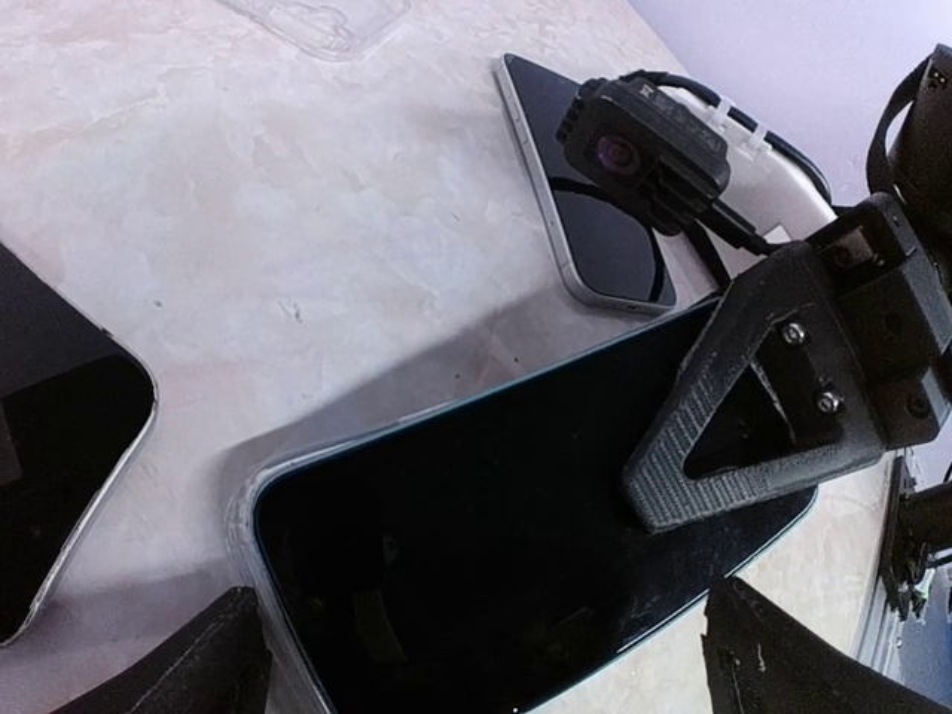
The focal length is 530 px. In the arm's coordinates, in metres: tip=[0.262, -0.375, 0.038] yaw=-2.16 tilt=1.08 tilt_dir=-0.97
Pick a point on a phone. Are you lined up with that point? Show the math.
Phone: pixel (491, 551)
Where the gripper would land if lowered vertically: (467, 618)
Offset right in the image ≈ 0.004 m
Offset up in the image ≈ 0.014 m
Image right, in the arm's axes = (cos(yaw), sin(yaw)) = (cos(-2.16), sin(-2.16)) = (-0.556, -0.831)
Image up, in the arm's axes = (-sin(yaw), cos(yaw)) = (0.831, -0.556)
Move = offset right × image right + offset up × image up = 0.004 × (-0.556, -0.831) + 0.014 × (0.831, -0.556) = (0.009, -0.011) m
Target = tip + move = (0.262, -0.375) + (0.009, -0.011) = (0.271, -0.386) m
Distance to move = √(0.009² + (-0.011)²) = 0.014 m
Lined up (within 0.02 m)? 0.014 < 0.02, so yes
